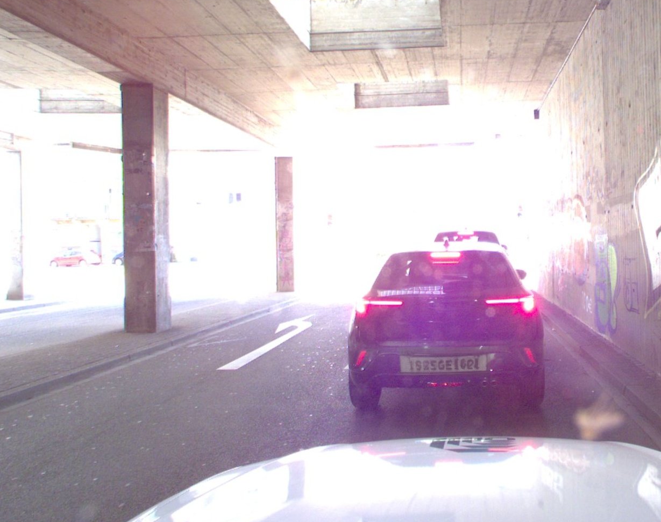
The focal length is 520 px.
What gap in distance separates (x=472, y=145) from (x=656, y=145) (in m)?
12.6

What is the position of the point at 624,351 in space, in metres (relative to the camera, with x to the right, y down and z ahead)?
(3.67, 1.14, 5.87)

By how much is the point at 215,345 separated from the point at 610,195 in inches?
247

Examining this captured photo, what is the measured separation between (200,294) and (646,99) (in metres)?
15.2

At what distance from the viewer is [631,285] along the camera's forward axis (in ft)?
18.6

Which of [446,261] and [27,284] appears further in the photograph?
[27,284]

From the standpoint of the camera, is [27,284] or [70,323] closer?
[70,323]

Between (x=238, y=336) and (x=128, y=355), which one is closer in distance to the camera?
(x=128, y=355)

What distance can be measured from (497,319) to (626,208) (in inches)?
115

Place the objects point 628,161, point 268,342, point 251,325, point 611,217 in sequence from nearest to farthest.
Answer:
point 628,161 < point 611,217 < point 268,342 < point 251,325

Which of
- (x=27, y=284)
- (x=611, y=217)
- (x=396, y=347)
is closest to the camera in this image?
(x=396, y=347)

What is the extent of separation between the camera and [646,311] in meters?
5.11

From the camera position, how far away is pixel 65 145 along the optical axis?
19463 millimetres

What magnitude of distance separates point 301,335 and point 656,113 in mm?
6372

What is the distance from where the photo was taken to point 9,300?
61.1 ft

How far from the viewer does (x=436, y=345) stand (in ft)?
14.7

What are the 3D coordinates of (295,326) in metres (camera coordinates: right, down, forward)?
(-0.50, 1.16, 10.10)

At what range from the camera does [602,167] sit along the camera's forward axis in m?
6.58

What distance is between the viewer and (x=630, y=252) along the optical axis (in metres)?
5.62

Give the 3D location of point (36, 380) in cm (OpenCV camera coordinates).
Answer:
(-292, 123, 655)

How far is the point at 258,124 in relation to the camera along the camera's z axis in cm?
1388

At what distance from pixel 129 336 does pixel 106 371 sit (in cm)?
214

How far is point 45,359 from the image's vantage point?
777 cm
